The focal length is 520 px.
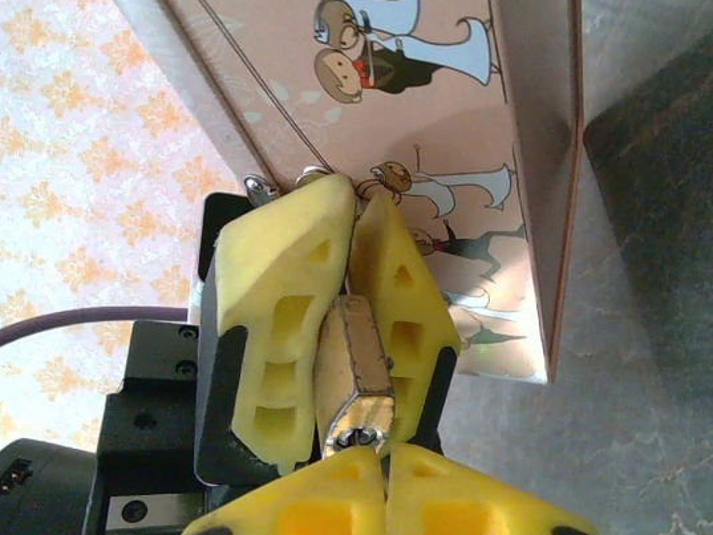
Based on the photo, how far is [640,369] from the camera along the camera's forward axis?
198mm

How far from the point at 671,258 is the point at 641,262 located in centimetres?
2.1

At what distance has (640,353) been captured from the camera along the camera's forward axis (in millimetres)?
200

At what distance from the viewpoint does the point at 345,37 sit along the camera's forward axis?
0.10 m

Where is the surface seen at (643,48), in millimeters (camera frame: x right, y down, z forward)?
(141, -108, 246)

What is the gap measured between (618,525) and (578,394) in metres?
0.07

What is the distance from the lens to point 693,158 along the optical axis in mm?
189

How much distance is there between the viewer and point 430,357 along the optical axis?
121mm

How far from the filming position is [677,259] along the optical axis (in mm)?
188

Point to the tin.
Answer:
(530, 161)

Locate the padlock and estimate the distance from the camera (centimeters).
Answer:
(359, 381), 9.4 centimeters

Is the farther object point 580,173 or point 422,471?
point 580,173

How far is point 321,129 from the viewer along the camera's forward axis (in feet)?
0.40

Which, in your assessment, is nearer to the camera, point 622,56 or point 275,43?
point 275,43

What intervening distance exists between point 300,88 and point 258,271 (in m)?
0.04

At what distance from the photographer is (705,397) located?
0.522 ft

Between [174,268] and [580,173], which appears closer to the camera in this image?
[580,173]

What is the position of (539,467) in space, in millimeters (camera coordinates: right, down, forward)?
(99, 109, 273)

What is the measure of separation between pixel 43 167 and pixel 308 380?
70.2 centimetres
